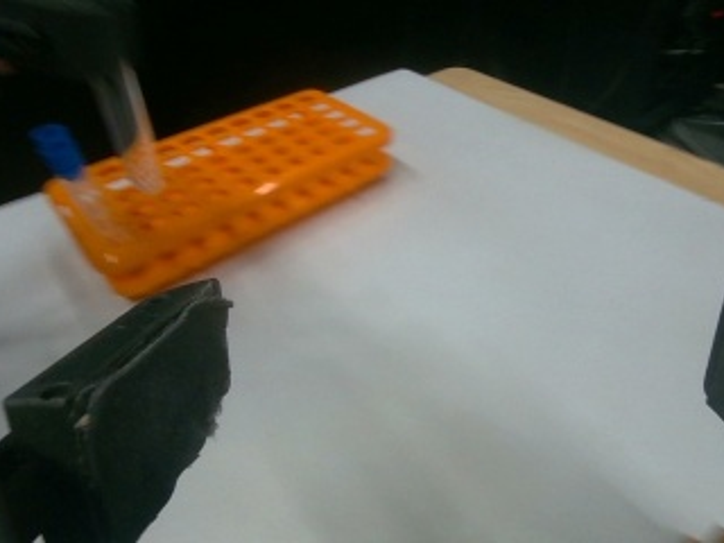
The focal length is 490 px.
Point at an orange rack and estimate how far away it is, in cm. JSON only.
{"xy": [252, 170], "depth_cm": 37.0}
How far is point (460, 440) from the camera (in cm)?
25.7
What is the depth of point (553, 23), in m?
1.436
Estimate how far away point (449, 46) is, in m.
1.600
